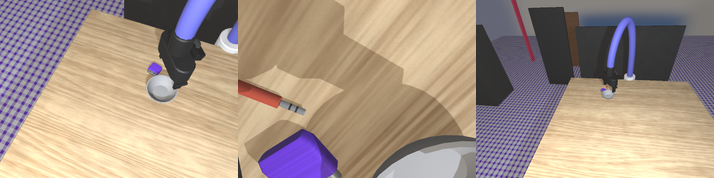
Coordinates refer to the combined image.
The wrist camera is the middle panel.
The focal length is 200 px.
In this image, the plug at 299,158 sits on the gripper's left.
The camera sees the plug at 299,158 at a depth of 4.2in.
